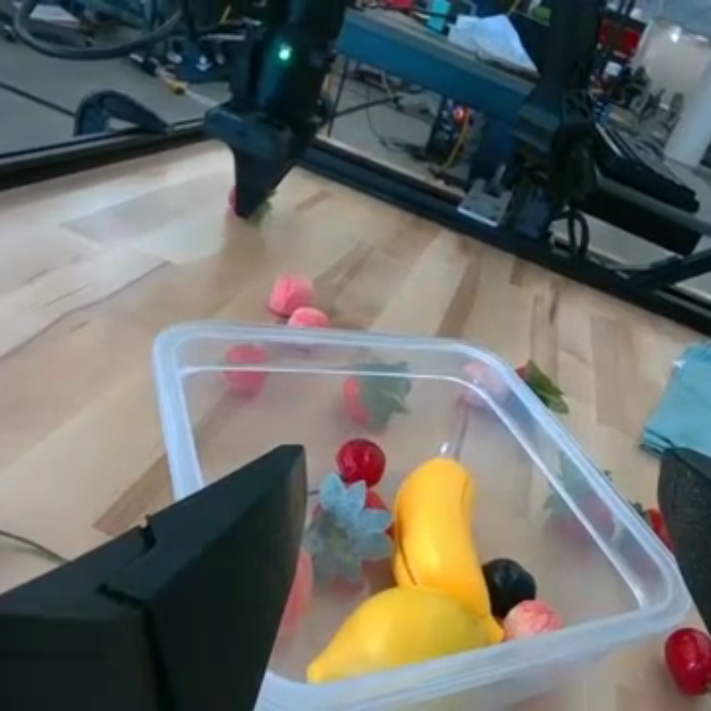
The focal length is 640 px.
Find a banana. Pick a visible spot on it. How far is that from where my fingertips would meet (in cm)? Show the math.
Where the fingertips would meet: at (487, 474), depth ≈ 11.0 cm
Banana: at (439, 524), depth ≈ 25.6 cm
Ahead = object depth − fingertip depth = 25.6 − 11.0 = 14.6 cm
Right of the fingertips ≈ -0.6 cm
Down from the fingertips ≈ 4.6 cm
Distance = √(ahead² + right² + down²) = √(14.6² + (-0.6)² + 4.6²) = 15.3 cm
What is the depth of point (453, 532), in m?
0.25
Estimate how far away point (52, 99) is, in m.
2.75
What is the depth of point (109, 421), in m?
0.31
